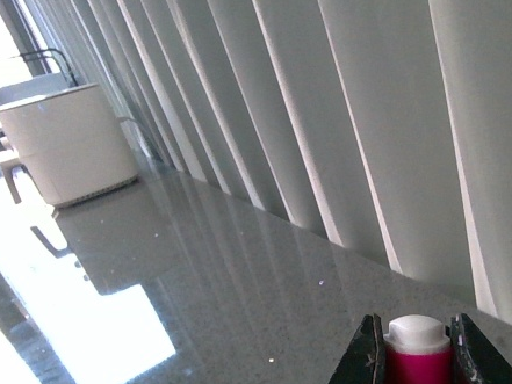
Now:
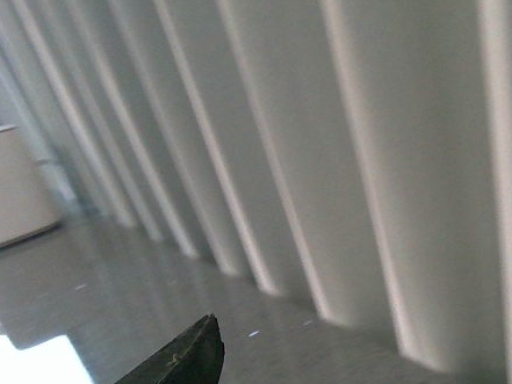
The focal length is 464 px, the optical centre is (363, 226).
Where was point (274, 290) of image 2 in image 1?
[341, 241]
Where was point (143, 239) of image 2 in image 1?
[213, 193]
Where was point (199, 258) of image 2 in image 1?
[266, 210]
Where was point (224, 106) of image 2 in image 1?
[296, 45]
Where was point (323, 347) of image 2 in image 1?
[392, 299]
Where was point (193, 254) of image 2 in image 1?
[260, 206]
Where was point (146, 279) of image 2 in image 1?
[216, 229]
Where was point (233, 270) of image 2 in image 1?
[300, 222]
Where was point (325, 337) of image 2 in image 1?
[394, 288]
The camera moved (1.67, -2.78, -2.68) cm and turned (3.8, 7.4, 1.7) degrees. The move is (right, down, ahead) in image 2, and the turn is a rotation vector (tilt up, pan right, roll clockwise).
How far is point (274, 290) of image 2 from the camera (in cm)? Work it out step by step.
Match in image 1: (341, 241)
Lens distortion: small
Without the rotation = (341, 241) rotated by (-3.8, -7.4, -1.7) degrees = (281, 274)
Disparity in y = 274 - 290 = -16 px
Pixels from centre = 274 - 226 = 48 px
Depth = (focal length * move down - pixels from centre * move ahead) / disparity = (464 * (-2.78) - 48 * (-2.68)) / (-16) = (-1289.92 - (-128.64)) / (-16) = -1161.28 / (-16) = 72.6 cm
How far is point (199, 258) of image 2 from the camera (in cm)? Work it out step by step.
Match in image 1: (266, 210)
Lens distortion: small
Without the rotation = (266, 210) rotated by (-3.8, -7.4, -1.7) degrees = (201, 245)
Disparity in y = 245 - 258 = -13 px
Pixels from centre = 245 - 226 = 19 px
Depth = (focal length * move down - pixels from centre * move ahead) / disparity = (464 * (-2.78) - 19 * (-2.68)) / (-13) = (-1289.92 - (-50.92)) / (-13) = -1239 / (-13) = 95.3 cm
